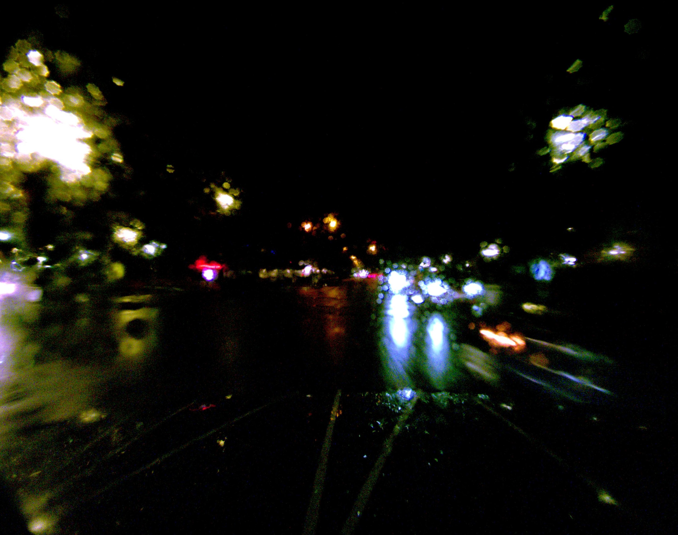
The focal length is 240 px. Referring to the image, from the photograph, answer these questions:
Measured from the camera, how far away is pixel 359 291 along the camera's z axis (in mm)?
18070

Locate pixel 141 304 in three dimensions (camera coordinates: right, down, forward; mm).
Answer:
(-9788, 1682, 11692)

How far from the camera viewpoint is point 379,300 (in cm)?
1221

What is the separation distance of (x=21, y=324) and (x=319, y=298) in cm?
1180

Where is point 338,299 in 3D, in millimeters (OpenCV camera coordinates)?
(-116, 1681, 13627)

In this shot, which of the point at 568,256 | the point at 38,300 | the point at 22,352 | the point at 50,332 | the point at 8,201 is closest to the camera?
the point at 22,352

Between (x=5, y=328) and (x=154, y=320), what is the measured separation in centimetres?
456

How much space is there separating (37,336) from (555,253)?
286ft

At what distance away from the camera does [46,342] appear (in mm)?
6157

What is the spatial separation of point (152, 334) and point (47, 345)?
2098mm

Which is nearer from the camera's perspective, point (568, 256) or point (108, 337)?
point (108, 337)

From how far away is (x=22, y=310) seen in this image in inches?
458

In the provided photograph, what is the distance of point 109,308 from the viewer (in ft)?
36.9

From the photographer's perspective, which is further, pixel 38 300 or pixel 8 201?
pixel 8 201

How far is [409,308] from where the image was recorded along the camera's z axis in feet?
31.0

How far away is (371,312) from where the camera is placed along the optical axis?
8.45 m

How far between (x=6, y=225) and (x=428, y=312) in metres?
88.5

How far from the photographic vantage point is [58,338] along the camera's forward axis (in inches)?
255

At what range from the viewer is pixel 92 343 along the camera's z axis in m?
6.01

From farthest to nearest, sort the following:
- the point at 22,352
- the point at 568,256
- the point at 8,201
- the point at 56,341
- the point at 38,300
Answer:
the point at 568,256 → the point at 8,201 → the point at 38,300 → the point at 56,341 → the point at 22,352

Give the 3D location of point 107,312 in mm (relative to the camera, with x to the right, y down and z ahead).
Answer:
(-10393, 1885, 10645)

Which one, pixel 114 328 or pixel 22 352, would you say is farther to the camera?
pixel 114 328

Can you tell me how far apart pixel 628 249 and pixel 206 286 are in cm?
9007
